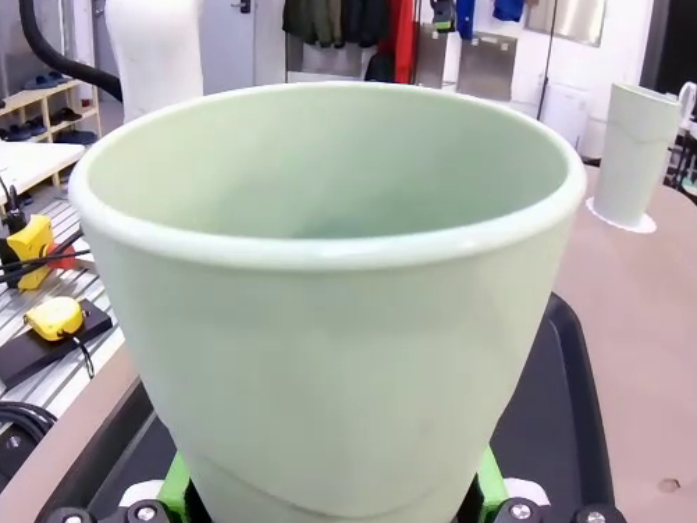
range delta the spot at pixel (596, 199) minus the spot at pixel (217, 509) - 47.2 cm
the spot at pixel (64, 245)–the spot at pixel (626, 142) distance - 69.6 cm
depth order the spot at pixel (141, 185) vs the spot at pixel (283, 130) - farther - the spot at pixel (283, 130)
